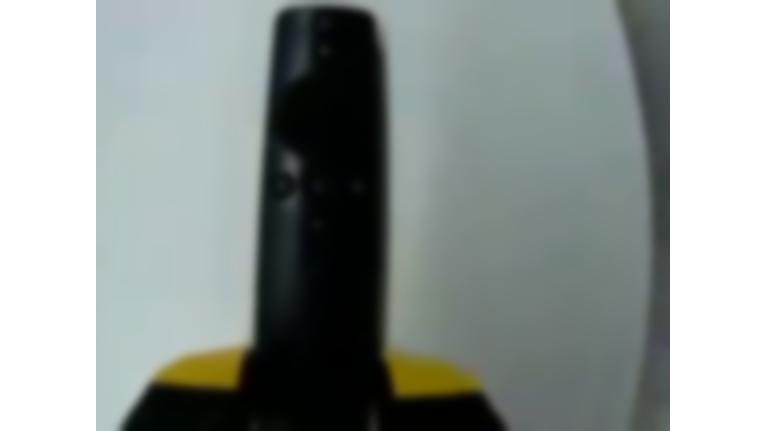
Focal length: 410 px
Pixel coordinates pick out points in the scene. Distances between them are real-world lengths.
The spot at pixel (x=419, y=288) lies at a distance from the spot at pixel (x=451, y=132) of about 0.056 m.
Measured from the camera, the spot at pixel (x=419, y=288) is 0.135 m away.
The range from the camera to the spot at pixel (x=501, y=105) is 0.147 m.
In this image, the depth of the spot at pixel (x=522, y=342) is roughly 0.139 m.
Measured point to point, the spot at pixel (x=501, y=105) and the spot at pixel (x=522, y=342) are 0.089 m apart.
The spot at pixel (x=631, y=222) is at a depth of 0.151 m.
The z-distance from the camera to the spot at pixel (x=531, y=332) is 0.140 m.
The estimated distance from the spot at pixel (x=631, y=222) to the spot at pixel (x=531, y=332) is 0.065 m.
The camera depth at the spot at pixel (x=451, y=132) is 0.143 m.
